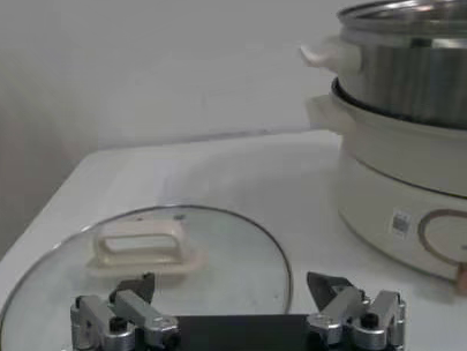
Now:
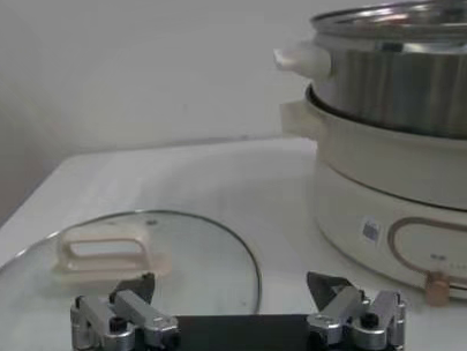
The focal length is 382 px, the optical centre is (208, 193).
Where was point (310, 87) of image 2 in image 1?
[336, 81]
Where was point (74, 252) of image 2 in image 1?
[109, 247]
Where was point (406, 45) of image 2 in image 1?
[435, 40]
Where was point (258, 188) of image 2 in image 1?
[281, 182]
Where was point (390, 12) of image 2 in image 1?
[417, 3]
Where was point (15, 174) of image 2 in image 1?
[39, 172]
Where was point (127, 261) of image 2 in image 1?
[161, 255]
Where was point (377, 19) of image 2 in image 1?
[404, 10]
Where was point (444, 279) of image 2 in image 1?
out of view
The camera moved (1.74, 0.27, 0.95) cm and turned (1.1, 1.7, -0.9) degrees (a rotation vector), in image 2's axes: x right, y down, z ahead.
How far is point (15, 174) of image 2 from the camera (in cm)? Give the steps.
In image 1: (39, 172)
Lens distortion: small
Without the rotation = (39, 172) rotated by (-1.1, -1.7, 0.9) degrees = (26, 176)
Disparity in x = 26 - 15 = 11 px
Pixels from centre = 26 - 208 = -182 px
Depth = (focal length * move right - pixels from centre * move ahead) / disparity = (382 * 1.74 - (-182) * 0.95) / 11 = (664.68 - (-172.9)) / 11 = 837.58 / 11 = 76.1 cm
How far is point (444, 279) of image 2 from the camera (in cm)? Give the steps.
In image 1: out of view, so can't triangulate
Depth ~ 29.9 cm
